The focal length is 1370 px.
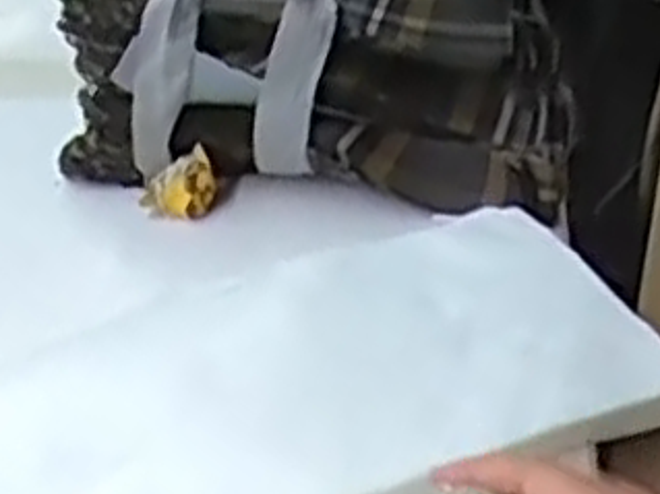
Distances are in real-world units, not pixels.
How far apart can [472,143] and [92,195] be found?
21.5 centimetres

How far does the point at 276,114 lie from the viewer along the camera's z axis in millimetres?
728

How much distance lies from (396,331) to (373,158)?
149mm

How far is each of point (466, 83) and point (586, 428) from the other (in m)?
0.243

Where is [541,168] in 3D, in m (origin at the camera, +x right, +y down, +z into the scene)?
(0.105, -0.039, 0.685)

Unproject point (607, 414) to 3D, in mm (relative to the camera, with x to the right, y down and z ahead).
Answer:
(115, 69, 571)

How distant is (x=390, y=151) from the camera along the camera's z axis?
73.5 cm

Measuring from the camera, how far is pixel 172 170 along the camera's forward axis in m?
0.743

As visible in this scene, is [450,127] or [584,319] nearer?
[584,319]

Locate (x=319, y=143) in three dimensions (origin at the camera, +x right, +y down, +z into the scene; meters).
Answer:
(-0.006, -0.055, 0.722)

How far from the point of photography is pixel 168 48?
740mm

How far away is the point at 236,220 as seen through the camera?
73.4 centimetres

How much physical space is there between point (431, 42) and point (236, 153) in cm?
12.1

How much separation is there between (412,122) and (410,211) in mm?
55

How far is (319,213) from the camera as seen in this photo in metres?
0.720

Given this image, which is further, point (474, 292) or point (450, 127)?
point (450, 127)

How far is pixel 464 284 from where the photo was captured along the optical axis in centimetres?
63.4

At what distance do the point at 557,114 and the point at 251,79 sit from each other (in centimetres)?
16.5

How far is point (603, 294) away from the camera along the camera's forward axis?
0.616m

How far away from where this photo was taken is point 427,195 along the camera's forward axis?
0.721 m

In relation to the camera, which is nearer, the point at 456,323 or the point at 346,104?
the point at 456,323
